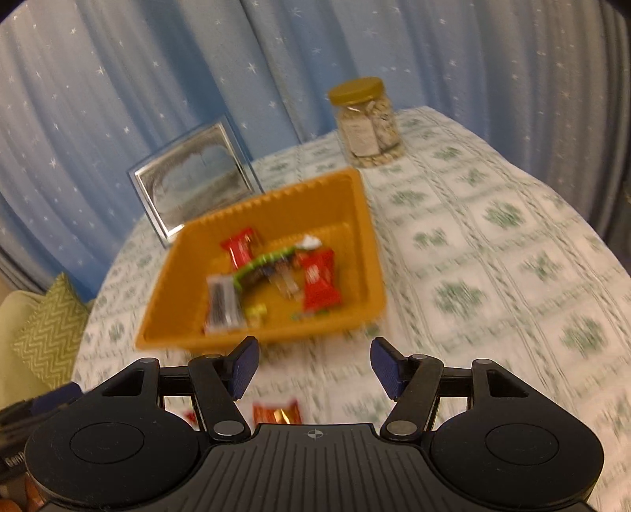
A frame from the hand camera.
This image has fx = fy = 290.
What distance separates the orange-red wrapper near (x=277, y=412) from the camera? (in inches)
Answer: 9.0 in
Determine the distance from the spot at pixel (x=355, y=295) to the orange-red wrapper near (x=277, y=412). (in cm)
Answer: 14.1 cm
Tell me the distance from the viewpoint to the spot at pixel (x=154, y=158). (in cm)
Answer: 44.7 cm
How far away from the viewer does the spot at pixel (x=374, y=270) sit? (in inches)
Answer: 9.3 in
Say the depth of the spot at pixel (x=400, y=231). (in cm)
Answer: 34.2 cm
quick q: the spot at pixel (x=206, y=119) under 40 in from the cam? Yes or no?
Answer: yes
